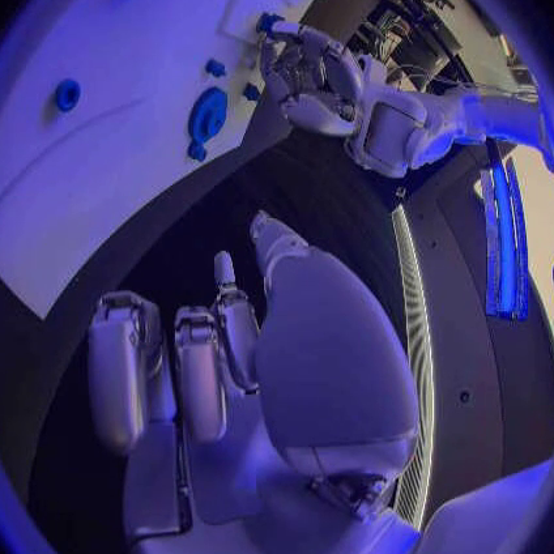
Operator: Work out which of the spot at [126, 205] and the spot at [386, 190] is closer to the camera.
Robot: the spot at [126, 205]
Operator: Need the farther of the spot at [204, 116] and the spot at [401, 194] from the camera.
Robot: the spot at [401, 194]
Operator: So how far away from us is the spot at [119, 265] in this picture, in inches? Roughly is fine.
Robot: 8 inches
Operator: need distance the spot at [207, 98] to the spot at [386, 190]
Give it in inches. Roughly is fine.
Robot: 119 inches
Operator: I'd like to know the distance between the spot at [126, 205] and the spot at [233, 122]. Give it in inches. Roughly is fine.
Robot: 8 inches
